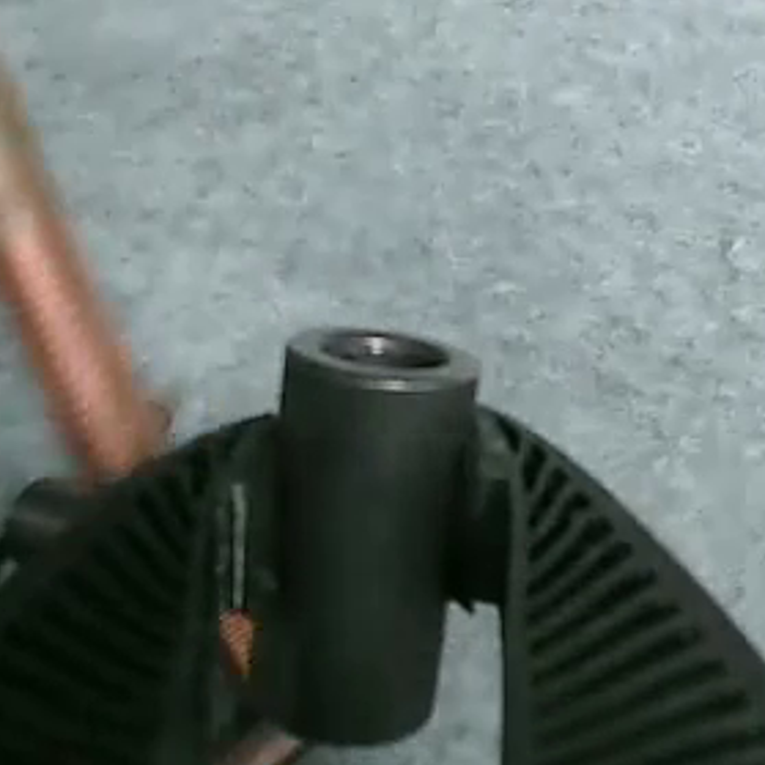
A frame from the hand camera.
> How far does the black sleeve extend at its longest?
Options: 2.3 cm | 4.0 cm
4.0 cm
> How wide should I open the fingers to get around the black sleeve?
1.8 cm
